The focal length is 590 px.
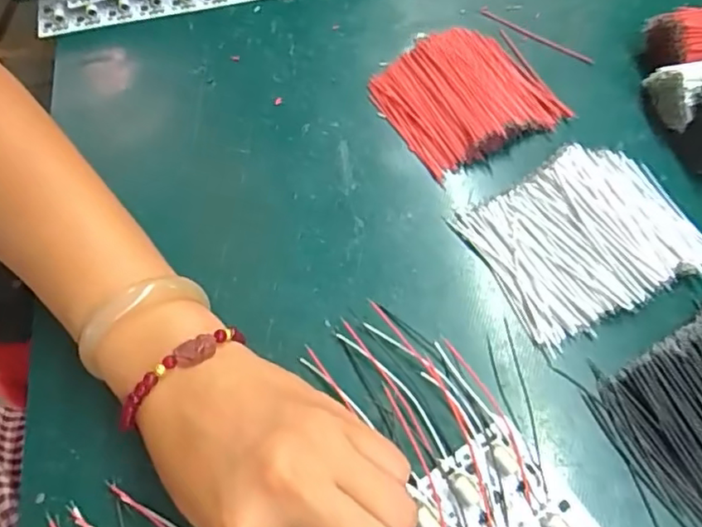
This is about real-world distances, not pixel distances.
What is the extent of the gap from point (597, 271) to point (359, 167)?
0.142 m

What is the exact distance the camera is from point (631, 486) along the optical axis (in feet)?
0.909

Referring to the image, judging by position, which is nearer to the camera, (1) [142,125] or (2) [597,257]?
(2) [597,257]

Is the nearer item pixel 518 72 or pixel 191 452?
pixel 191 452

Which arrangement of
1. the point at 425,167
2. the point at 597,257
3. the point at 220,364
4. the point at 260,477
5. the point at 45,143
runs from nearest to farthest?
the point at 260,477, the point at 220,364, the point at 45,143, the point at 597,257, the point at 425,167

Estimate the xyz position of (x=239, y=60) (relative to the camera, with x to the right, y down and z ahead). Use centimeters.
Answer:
(-7.5, -13.6, 39.2)

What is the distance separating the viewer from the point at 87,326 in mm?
252

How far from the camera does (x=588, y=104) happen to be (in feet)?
1.229

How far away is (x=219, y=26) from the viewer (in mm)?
407

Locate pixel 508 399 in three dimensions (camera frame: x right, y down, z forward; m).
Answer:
(0.076, 0.066, 0.294)

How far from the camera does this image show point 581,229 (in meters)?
0.317

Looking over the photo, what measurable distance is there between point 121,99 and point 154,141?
0.048m

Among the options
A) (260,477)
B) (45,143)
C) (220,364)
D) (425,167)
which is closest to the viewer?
(260,477)

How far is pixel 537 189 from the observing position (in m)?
0.331

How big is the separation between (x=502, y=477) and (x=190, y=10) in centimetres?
36.3

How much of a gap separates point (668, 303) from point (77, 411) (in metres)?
0.304

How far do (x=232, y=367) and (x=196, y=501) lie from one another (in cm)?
5.6

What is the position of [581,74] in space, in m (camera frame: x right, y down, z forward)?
(0.147, -0.121, 0.384)

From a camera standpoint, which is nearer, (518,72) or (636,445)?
(636,445)

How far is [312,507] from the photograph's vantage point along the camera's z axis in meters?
0.204

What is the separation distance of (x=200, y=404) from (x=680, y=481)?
215 mm

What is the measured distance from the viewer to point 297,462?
20.8 cm

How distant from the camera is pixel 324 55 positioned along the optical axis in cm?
39.6
